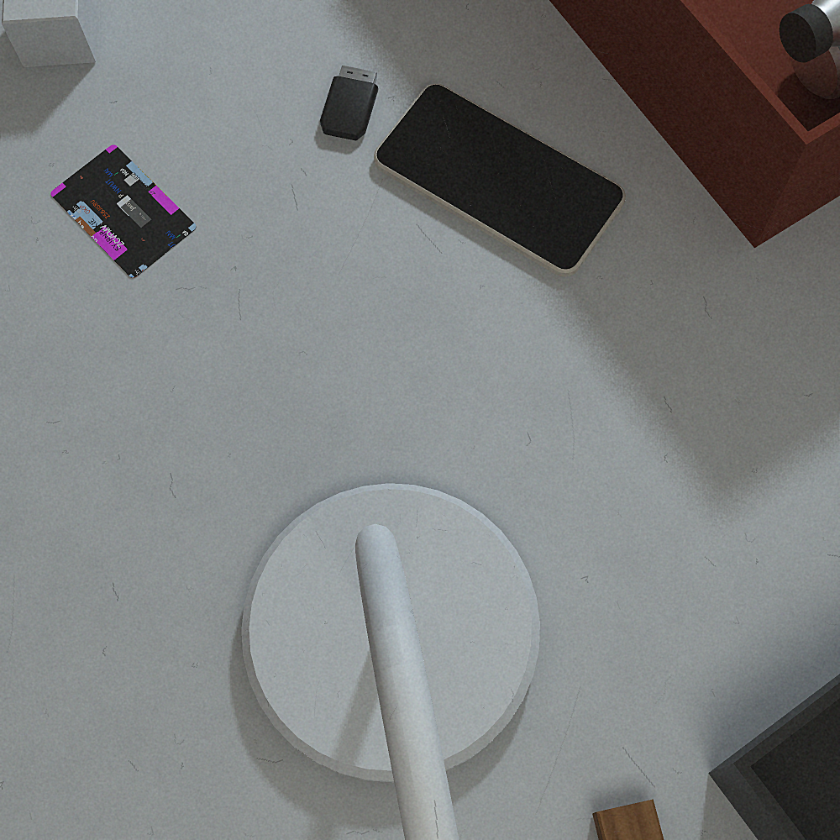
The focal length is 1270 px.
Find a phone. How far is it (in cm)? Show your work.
Location: (500, 179)
Endpoints: (400, 119), (600, 237)
Apparent size = √((600 − 400)² + (237 − 119)²) = 232 px
Actual size ≈ 15.3 cm
Depth = focal length × actual size ÷ apparent size = 1270 × 15.3 ÷ 232 = 83.8 cm
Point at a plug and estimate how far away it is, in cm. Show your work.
Location: (349, 103)
Endpoints: (328, 96), (371, 109)
Apparent size = √((371 − 328)² + (109 − 96)²) = 45 px
Actual size ≈ 3.0 cm
Depth = focal length × actual size ÷ apparent size = 1270 × 3.0 ÷ 45 = 84.7 cm
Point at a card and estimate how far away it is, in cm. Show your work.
Location: (123, 211)
Endpoints: (94, 238), (152, 182)
Apparent size = √((152 − 94)² + (238 − 182)²) = 81 px
Actual size ≈ 5.3 cm
Depth = focal length × actual size ÷ apparent size = 1270 × 5.3 ÷ 81 = 83.1 cm
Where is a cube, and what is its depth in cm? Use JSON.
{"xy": [51, 30], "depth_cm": 82.0}
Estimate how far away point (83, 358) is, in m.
0.781
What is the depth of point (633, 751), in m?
0.696
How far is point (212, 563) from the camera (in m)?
0.736
